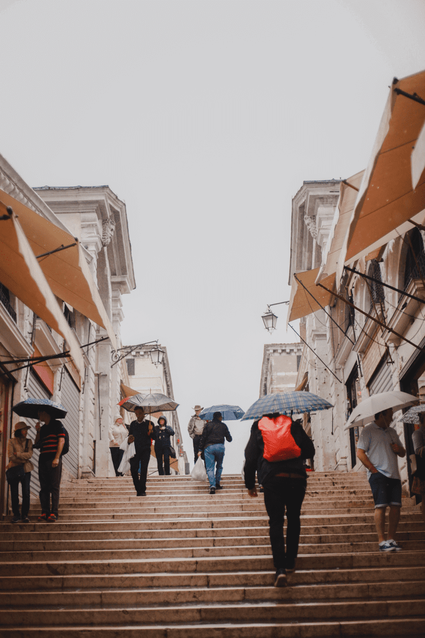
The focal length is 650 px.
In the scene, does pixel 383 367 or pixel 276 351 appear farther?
pixel 276 351

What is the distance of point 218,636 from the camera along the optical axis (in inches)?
201

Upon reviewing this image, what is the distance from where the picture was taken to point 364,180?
5691 millimetres

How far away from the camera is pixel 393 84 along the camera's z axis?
540cm

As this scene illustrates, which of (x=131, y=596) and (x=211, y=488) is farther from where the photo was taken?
(x=211, y=488)

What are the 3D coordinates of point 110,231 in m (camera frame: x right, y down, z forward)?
(-3.52, -3.01, 22.42)

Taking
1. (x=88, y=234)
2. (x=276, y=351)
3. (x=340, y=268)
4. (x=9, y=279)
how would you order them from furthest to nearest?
(x=276, y=351) > (x=88, y=234) > (x=9, y=279) > (x=340, y=268)

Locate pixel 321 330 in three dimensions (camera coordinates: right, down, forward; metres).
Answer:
(3.77, 0.39, 22.45)

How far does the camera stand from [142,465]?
1141cm

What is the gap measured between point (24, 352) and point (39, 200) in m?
3.94

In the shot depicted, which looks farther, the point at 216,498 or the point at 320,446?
the point at 320,446

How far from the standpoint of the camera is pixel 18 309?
12.7 m

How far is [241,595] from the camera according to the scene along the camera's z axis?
19.1ft

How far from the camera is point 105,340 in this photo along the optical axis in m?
22.6

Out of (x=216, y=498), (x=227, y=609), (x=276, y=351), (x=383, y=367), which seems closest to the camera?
(x=227, y=609)

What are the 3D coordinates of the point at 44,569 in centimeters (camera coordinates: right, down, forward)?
(-172, 257, 666)

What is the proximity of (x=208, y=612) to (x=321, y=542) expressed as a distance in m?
2.36

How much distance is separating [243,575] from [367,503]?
4.34m

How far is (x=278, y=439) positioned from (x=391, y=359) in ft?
20.6

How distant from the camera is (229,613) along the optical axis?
5480 mm

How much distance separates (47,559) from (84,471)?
450 inches

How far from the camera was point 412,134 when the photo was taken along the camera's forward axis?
5.89 meters

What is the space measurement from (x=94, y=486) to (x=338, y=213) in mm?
8110
